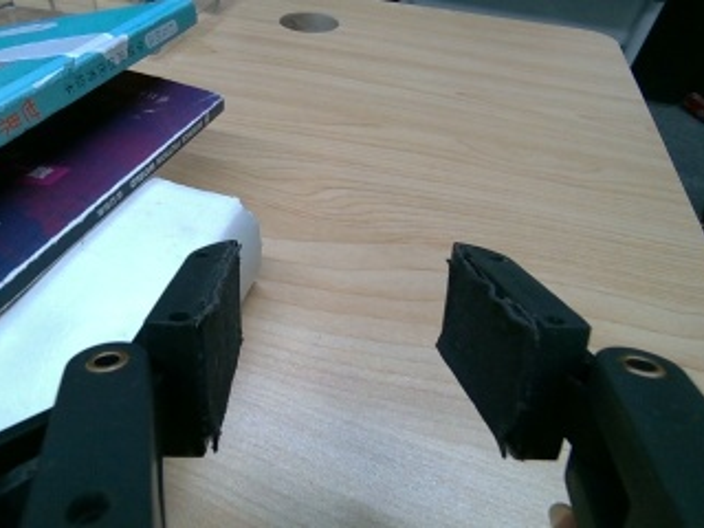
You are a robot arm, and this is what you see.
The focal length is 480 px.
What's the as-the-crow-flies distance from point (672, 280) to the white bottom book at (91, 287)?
The distance is about 222 millimeters.

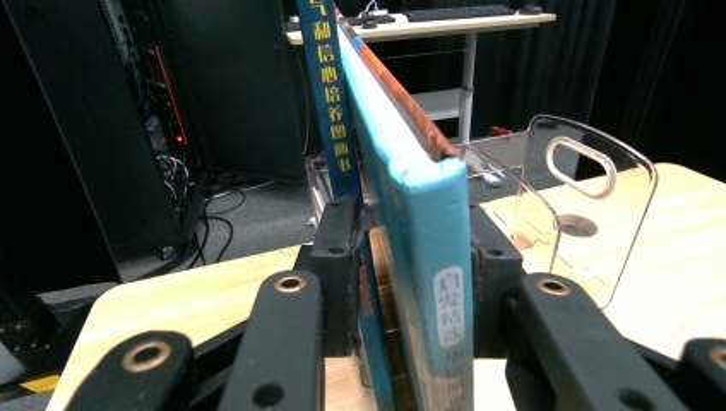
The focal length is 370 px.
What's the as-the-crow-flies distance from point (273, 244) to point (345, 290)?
The distance is about 1510 millimeters.

